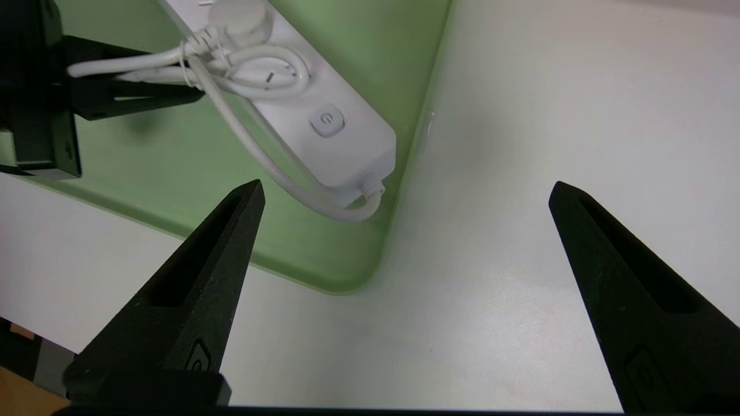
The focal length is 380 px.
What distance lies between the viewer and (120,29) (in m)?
0.305

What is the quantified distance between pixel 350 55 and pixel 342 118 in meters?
0.094

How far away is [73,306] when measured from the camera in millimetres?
334

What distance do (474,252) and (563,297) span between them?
61 millimetres

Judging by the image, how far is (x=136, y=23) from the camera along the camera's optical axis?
0.301 metres

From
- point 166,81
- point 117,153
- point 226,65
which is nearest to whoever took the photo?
point 226,65

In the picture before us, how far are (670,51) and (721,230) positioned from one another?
0.352ft

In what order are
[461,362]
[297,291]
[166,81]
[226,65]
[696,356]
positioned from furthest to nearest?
1. [297,291]
2. [461,362]
3. [166,81]
4. [226,65]
5. [696,356]

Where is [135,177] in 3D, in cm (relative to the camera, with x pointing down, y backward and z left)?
(-2.8, -30.8, 19.6)

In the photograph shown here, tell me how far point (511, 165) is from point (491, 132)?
0.082 feet

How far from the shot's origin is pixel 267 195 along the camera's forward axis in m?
0.279

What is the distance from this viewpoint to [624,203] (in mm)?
224

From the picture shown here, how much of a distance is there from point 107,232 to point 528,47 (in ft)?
1.176

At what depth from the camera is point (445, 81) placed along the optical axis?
9.69 inches

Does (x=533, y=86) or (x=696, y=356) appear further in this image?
(x=533, y=86)

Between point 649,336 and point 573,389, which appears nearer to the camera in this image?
point 649,336

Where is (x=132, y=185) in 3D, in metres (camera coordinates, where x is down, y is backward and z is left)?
(-0.021, -0.309, 0.200)

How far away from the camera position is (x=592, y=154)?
227 mm

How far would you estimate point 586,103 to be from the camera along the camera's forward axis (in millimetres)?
227

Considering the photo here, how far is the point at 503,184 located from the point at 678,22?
132 millimetres

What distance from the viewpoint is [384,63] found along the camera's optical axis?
9.99 inches

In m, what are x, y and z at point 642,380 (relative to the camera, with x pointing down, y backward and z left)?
(0.033, -0.072, -0.052)

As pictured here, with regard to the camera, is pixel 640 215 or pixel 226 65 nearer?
pixel 226 65
